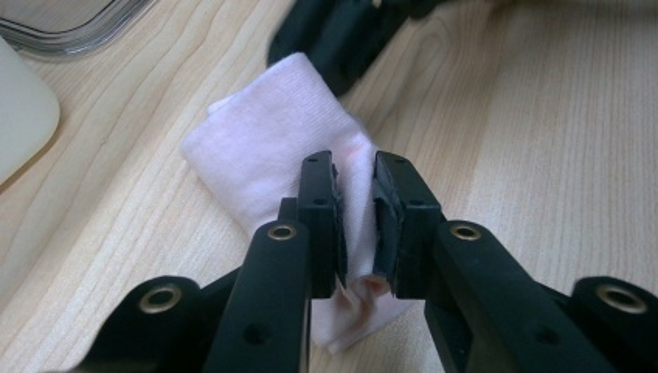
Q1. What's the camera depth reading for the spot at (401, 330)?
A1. ~10.7 centimeters

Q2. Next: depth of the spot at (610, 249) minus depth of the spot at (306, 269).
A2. ~5.6 centimeters

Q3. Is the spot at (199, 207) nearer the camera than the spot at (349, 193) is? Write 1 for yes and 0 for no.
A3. 0

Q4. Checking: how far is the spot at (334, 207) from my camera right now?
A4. ~7.5 centimeters

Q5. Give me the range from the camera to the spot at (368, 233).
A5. ~9.0 centimeters

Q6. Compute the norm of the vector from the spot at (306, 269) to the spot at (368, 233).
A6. ~3.3 centimeters

